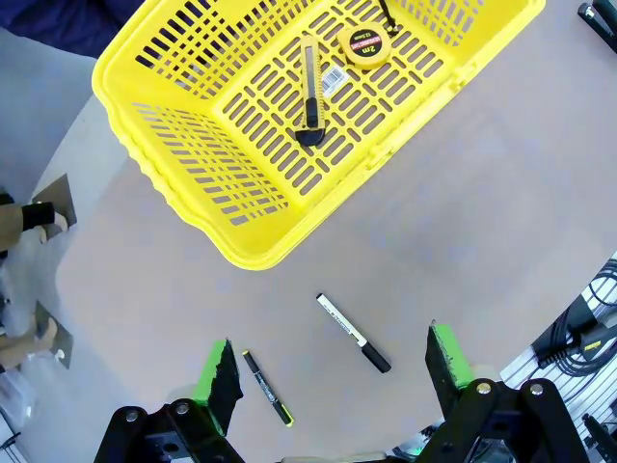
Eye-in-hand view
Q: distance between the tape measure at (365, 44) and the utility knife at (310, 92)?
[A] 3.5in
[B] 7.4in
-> [A] 3.5in
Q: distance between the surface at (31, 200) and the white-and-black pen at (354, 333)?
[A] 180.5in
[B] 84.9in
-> [B] 84.9in
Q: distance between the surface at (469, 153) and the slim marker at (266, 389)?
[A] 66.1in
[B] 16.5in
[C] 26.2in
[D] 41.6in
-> [B] 16.5in
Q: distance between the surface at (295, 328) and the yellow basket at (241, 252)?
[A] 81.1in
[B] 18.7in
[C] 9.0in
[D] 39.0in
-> [C] 9.0in
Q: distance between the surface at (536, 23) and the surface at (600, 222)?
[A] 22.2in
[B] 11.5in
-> [B] 11.5in
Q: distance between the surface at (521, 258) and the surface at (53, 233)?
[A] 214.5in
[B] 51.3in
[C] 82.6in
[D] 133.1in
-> [C] 82.6in
